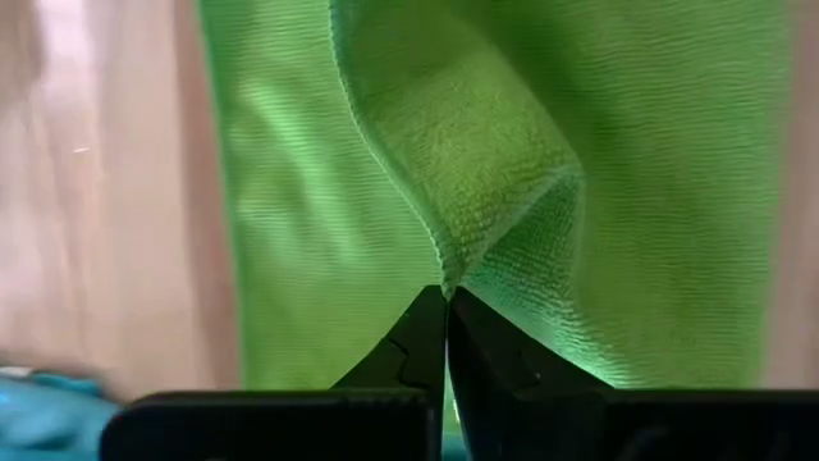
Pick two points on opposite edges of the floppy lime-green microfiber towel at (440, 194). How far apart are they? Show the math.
Physical size ≈ 22.3 cm
Endpoints: (227, 194), (776, 194)
Size in the image = 776 - 227 = 549 px
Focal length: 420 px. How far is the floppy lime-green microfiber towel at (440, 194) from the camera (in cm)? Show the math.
Distance = focal length · physical size / size in the image = 420 · 22.3 / 549 = 17.1 cm
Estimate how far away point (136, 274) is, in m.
0.21
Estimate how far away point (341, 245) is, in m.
0.18
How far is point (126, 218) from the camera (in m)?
0.20
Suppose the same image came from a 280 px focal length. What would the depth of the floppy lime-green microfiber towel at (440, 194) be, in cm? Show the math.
Distance = focal length · physical size / size in the image = 280 · 22.3 / 549 = 11.4 cm
